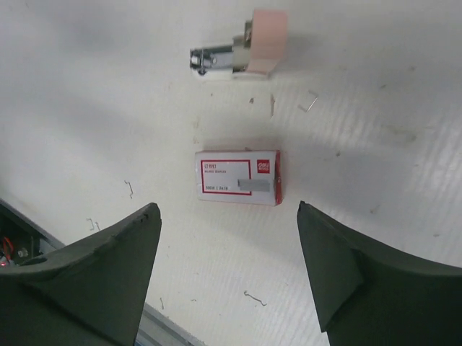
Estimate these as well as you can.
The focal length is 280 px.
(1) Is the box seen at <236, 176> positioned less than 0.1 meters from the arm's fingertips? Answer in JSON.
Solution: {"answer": true}
